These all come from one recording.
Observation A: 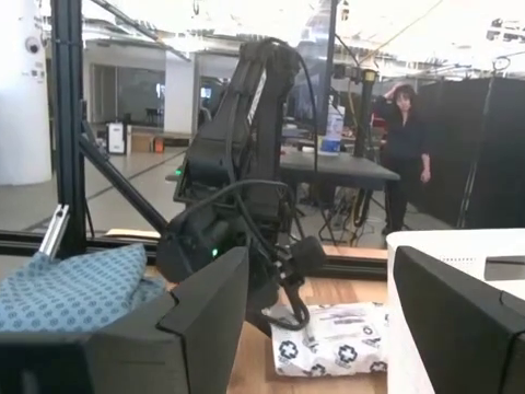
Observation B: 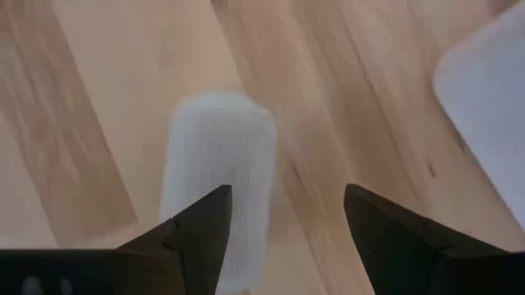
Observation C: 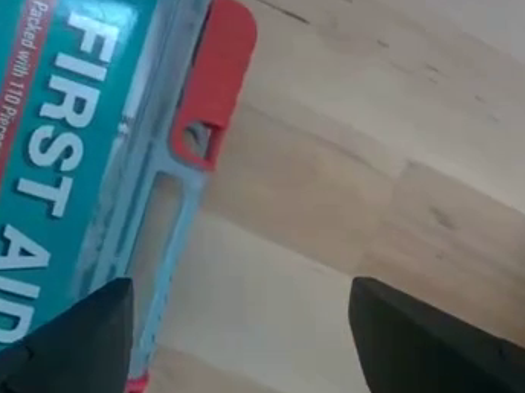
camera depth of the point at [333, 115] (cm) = 16.1
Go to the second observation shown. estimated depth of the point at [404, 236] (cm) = 6.8
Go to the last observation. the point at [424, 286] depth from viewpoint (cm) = 17.1
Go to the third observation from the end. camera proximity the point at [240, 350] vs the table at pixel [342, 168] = point at [240, 350]
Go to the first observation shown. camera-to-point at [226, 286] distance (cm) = 8.1
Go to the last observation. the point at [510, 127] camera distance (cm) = 17.4
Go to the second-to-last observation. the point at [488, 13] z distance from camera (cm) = 17.8
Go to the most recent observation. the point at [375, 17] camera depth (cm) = 16.2
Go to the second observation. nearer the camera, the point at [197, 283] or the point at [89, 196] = point at [197, 283]
